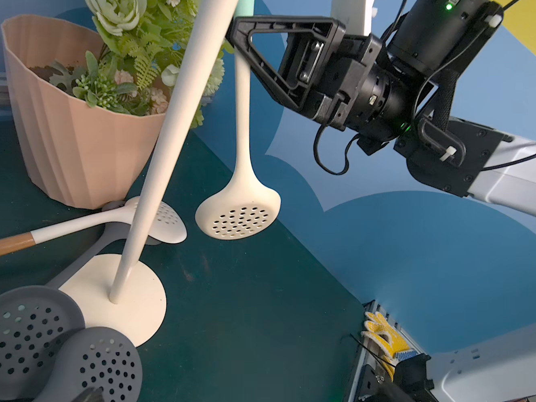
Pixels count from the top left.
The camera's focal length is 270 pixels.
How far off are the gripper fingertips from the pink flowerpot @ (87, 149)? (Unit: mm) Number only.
340
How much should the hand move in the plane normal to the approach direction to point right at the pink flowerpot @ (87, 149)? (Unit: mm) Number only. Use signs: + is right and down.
[-188, -25]
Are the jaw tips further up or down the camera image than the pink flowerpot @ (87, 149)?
down
